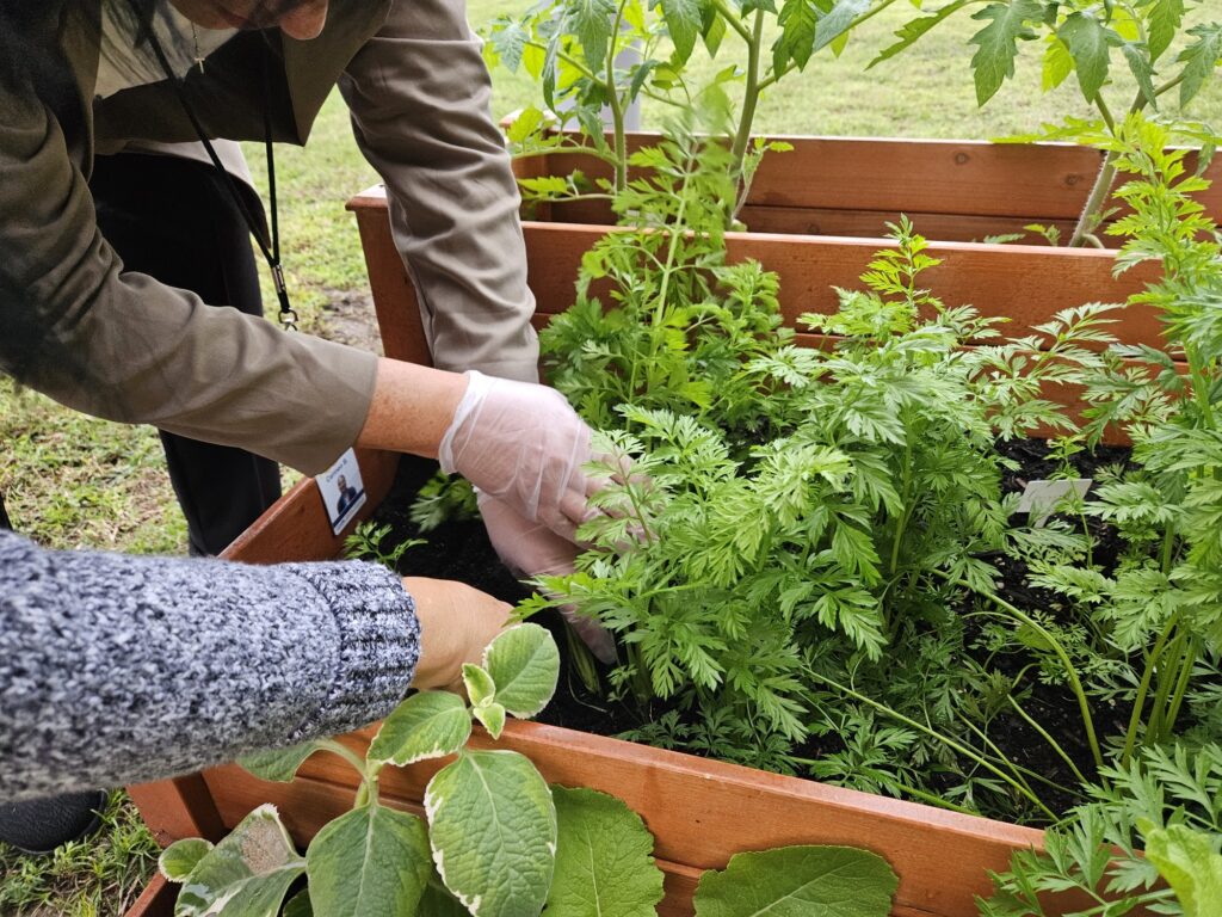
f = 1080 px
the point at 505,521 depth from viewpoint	96.7cm
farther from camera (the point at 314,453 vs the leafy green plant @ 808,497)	The point at 314,453
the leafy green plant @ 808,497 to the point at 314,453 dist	41.8cm
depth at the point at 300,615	64.8cm
